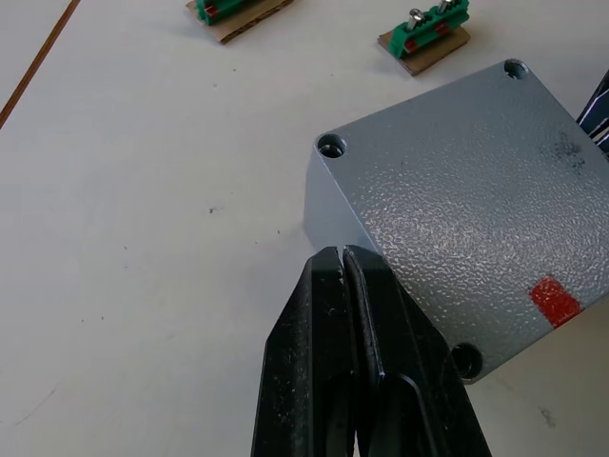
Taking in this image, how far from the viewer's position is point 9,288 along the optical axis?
5.10 inches

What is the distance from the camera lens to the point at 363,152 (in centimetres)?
10.0

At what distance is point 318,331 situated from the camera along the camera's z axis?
0.065 m

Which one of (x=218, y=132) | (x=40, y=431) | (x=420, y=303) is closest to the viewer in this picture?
(x=420, y=303)

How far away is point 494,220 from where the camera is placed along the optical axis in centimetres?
9.6

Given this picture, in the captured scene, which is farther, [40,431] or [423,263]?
[40,431]

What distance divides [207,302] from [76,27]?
15.2cm

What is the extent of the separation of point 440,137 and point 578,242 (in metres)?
0.044

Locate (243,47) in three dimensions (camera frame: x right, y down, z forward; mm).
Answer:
(-30, -90, 183)

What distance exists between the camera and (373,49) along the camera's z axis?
0.190m

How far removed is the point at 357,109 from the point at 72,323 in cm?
14.5

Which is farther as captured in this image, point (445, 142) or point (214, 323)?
point (214, 323)

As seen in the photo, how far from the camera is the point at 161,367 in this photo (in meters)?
0.124

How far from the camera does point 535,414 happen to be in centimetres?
12.4

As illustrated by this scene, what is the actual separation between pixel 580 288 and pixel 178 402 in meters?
0.120

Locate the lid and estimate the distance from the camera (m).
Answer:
(457, 190), 0.098 m

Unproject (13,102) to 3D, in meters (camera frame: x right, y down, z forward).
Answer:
(-0.126, -0.055, 0.160)

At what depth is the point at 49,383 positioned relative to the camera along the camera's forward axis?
0.392 feet
